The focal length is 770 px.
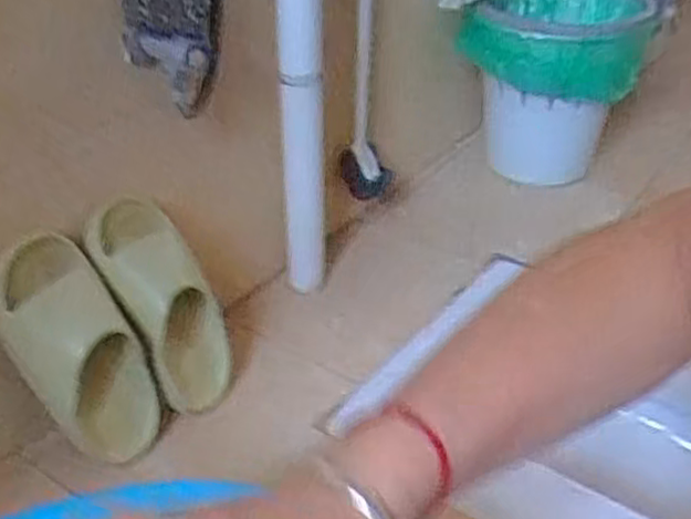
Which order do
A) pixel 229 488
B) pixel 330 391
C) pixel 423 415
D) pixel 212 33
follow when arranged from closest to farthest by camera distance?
pixel 423 415 → pixel 229 488 → pixel 212 33 → pixel 330 391

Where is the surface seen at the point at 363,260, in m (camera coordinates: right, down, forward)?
(0.026, 0.002, 1.137)

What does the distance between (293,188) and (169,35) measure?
1.082 feet

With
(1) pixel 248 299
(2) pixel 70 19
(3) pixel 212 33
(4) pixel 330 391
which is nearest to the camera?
(2) pixel 70 19

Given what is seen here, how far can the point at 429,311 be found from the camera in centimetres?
110.4

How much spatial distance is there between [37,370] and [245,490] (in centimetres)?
27.4

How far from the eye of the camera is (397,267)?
1.17 m

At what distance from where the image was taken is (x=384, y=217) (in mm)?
1150

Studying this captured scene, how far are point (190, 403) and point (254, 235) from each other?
278 millimetres

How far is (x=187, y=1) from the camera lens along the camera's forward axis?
692 mm

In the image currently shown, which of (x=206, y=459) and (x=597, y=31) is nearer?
(x=206, y=459)

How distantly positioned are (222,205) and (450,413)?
0.70 meters

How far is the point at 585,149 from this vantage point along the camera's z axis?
1261 mm

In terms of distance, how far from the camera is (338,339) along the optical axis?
93.6cm

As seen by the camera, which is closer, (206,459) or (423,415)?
(423,415)

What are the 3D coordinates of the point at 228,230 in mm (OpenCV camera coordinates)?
(-151, -37, 985)

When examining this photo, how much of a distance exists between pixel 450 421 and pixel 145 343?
0.53 meters

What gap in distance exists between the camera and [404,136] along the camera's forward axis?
1242 mm

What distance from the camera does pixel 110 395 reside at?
0.71 m

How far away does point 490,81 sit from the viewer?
108.4 cm

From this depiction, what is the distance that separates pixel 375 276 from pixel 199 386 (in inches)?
16.34

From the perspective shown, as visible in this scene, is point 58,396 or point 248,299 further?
point 248,299

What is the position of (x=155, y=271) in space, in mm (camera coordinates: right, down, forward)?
(-188, 12, 755)
